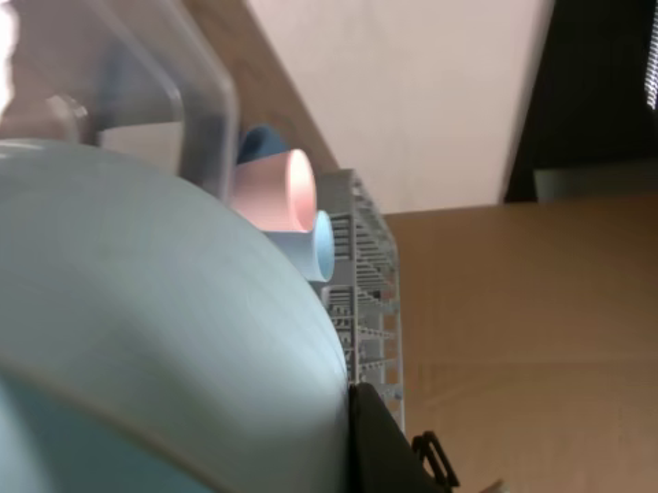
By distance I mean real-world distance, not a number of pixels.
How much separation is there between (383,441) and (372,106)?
0.742 meters

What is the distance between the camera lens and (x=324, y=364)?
8.1 cm

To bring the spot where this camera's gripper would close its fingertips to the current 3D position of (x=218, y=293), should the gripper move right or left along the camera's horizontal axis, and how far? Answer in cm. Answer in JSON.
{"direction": "left", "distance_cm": 1.8}

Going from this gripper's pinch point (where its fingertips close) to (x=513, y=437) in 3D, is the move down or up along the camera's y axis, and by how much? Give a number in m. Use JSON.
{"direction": "down", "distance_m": 0.413}

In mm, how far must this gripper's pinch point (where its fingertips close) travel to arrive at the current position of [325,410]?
21

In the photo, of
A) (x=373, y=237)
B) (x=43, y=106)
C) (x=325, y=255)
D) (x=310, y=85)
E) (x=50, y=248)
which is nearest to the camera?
(x=50, y=248)

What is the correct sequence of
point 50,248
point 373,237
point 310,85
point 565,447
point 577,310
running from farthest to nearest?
1. point 577,310
2. point 565,447
3. point 373,237
4. point 310,85
5. point 50,248

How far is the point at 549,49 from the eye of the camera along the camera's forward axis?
2.083 feet

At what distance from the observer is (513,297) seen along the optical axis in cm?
110.6

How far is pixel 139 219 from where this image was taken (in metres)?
0.072

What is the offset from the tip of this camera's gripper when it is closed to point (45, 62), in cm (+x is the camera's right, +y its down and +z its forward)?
(-15.8, -13.6, 15.3)

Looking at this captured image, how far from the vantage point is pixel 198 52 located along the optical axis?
0.778 ft

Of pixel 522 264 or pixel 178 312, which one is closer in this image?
pixel 178 312

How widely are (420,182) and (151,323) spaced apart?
1031mm

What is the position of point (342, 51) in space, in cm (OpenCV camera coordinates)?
(1.9, -27.5, 62.5)

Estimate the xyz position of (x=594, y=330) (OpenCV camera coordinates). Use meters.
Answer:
(0.630, 0.200, 1.036)

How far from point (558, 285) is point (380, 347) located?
0.496 meters

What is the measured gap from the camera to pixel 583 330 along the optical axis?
1043 millimetres

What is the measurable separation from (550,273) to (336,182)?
751 millimetres

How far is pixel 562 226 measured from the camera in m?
1.113

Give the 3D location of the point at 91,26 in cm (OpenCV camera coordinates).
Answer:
(-11.9, -11.0, 22.3)

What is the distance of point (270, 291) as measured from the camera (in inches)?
3.07

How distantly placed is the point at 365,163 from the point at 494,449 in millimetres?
728

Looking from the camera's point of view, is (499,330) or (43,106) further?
(499,330)

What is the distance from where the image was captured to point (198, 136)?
26.4 cm

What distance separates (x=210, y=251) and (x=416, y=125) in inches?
31.20

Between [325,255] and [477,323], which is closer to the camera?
[325,255]
